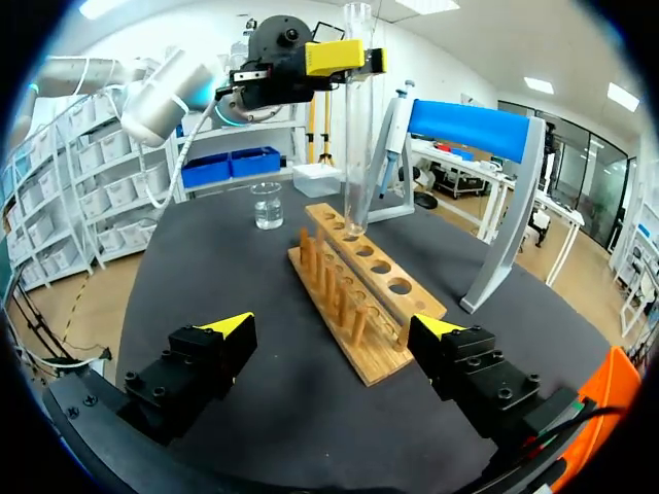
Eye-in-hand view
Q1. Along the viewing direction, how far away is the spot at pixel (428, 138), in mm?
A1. Around 2122 mm.

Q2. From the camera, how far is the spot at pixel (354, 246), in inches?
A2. 9.3 in.

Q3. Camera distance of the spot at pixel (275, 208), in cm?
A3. Somewhere near 42.1 cm.

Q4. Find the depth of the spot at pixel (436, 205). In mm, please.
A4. About 1722 mm.

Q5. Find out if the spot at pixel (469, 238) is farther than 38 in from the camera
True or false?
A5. False.

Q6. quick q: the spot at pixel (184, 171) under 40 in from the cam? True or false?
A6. False.

